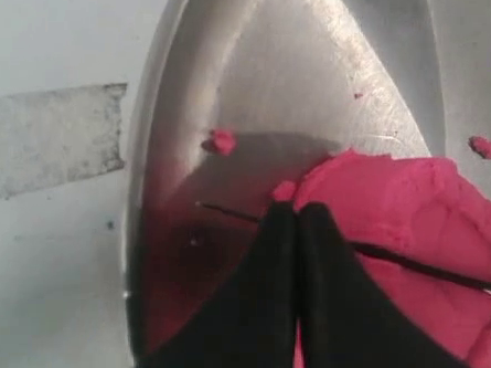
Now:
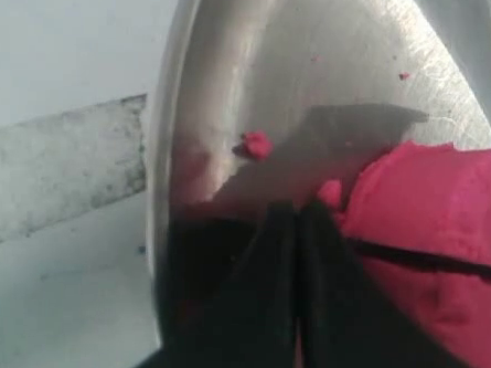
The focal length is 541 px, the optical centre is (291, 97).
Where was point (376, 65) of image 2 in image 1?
[334, 83]
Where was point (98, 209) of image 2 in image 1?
[73, 182]
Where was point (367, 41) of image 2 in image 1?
[327, 61]
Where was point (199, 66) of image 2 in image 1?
[178, 62]
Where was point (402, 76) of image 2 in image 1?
[356, 96]
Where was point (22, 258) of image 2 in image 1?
[0, 219]
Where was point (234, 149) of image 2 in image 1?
[203, 143]
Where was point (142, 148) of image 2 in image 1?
[119, 132]
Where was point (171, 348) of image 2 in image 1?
on the gripper
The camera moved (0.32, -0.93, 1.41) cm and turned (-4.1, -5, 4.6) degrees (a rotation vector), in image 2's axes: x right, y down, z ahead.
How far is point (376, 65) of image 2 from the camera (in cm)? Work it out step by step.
In image 1: (334, 83)
Lens distortion: small
Without the rotation = (334, 83) rotated by (4.1, 5, -4.6) degrees = (379, 38)
Disparity in y = 38 - 65 = -27 px
Pixels from centre = 38 - 97 = -59 px
Depth = (focal length * move down - pixels from centre * move ahead) / disparity = (541 * (-0.93) - (-59) * 1.41) / (-27) = (-503.13 - (-83.19)) / (-27) = -419.94 / (-27) = 15.6 cm
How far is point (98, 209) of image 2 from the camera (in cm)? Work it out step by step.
In image 1: (73, 182)
Lens distortion: small
Without the rotation = (73, 182) rotated by (4.1, 5, -4.6) degrees = (133, 155)
Disparity in y = 155 - 209 = -54 px
Pixels from centre = 155 - 97 = 58 px
Depth = (focal length * move down - pixels from centre * move ahead) / disparity = (541 * (-0.93) - 58 * 1.41) / (-54) = (-503.13 - 81.78) / (-54) = -584.91 / (-54) = 10.8 cm
